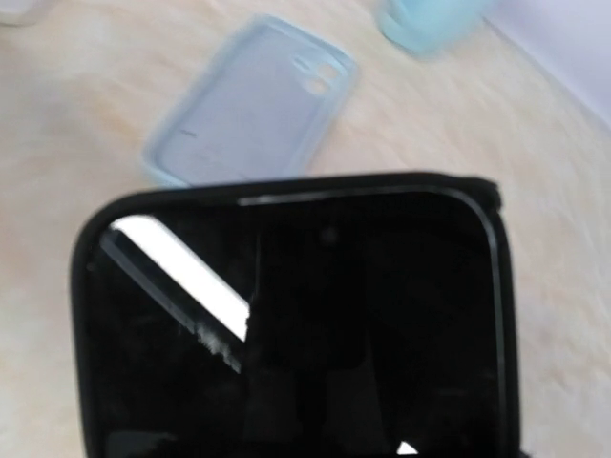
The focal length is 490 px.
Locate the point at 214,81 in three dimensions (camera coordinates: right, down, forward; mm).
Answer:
(-52, -88, 282)

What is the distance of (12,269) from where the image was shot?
20.1cm

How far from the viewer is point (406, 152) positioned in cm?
30.7

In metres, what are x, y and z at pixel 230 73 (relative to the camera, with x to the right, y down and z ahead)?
(-0.043, -0.095, 0.289)

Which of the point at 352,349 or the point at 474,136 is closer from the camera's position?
the point at 352,349

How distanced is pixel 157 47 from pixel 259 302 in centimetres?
25.4

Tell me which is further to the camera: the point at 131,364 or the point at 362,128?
the point at 362,128

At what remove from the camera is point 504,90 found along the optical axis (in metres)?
0.377

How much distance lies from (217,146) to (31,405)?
157 mm

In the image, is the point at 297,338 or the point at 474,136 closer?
the point at 297,338

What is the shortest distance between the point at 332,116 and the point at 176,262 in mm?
239

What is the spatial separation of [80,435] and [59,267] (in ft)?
0.247

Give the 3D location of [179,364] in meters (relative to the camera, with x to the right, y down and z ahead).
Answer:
(-0.020, 0.022, 0.077)

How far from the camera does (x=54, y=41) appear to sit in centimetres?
26.1

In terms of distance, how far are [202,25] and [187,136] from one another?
0.095 m

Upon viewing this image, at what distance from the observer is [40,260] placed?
0.678 ft

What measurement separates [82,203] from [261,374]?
0.602 feet

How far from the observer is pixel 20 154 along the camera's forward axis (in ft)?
0.739

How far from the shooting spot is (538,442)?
0.244 meters

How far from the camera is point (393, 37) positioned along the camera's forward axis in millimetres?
348

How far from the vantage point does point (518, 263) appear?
296mm

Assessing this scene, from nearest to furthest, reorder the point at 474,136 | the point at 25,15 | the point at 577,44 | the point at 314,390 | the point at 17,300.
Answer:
the point at 314,390
the point at 17,300
the point at 25,15
the point at 474,136
the point at 577,44

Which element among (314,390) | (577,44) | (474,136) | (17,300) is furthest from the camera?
(577,44)
